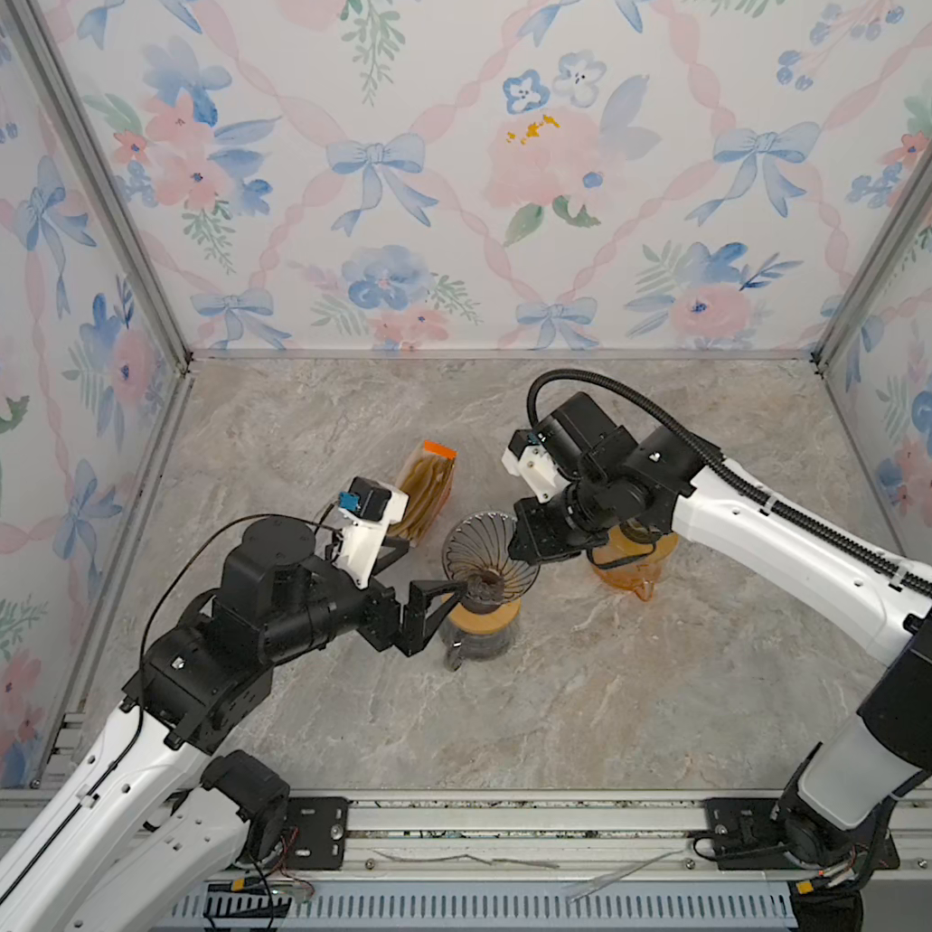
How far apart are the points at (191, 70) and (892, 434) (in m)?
1.188
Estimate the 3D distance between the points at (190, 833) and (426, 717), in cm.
31.3
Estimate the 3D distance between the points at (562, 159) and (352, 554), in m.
0.692
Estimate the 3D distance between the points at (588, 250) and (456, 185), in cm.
24.8
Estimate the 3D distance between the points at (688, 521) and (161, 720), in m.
0.423
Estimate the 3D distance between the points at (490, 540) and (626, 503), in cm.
25.9
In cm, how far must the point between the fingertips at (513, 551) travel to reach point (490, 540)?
3.0
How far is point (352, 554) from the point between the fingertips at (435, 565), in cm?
11.4
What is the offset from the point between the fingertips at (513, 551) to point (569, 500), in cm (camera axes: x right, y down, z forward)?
4.8, -7.4, -12.0
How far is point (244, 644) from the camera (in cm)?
53.0
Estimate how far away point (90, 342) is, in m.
1.002
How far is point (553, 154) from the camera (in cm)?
99.6
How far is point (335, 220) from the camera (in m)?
1.081
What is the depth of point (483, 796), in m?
0.787
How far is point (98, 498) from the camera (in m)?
1.018
